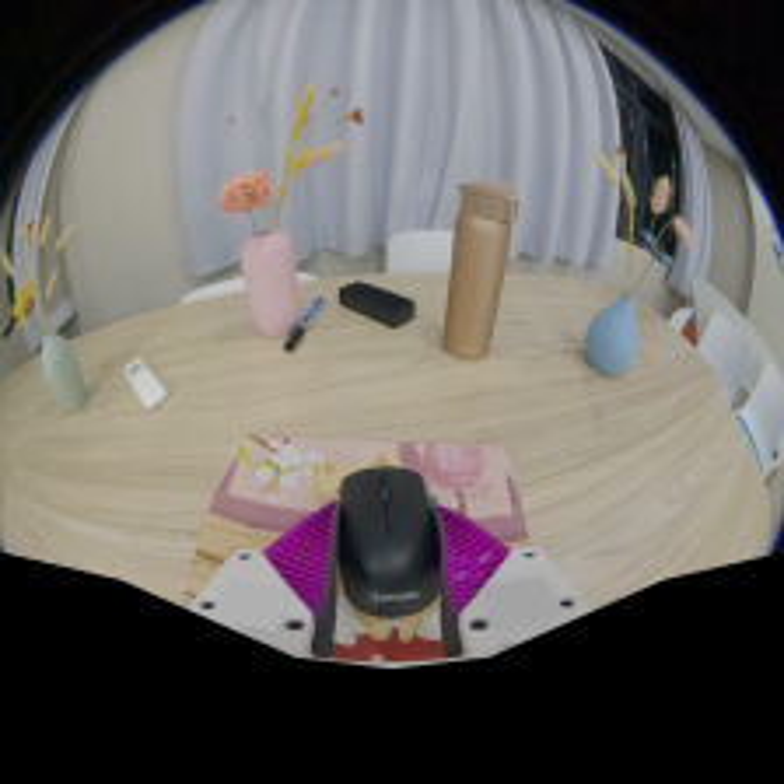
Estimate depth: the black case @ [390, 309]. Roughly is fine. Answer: 16 inches
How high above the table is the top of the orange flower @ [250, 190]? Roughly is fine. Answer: 9 inches
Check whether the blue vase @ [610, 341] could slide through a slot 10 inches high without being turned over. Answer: yes
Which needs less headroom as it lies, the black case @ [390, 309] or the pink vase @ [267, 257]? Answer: the black case
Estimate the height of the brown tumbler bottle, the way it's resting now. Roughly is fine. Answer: 8 inches
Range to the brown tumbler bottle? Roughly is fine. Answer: 11 inches
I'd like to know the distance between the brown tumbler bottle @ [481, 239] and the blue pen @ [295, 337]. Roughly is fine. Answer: 10 inches
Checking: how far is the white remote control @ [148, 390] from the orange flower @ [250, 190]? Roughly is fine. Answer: 11 inches
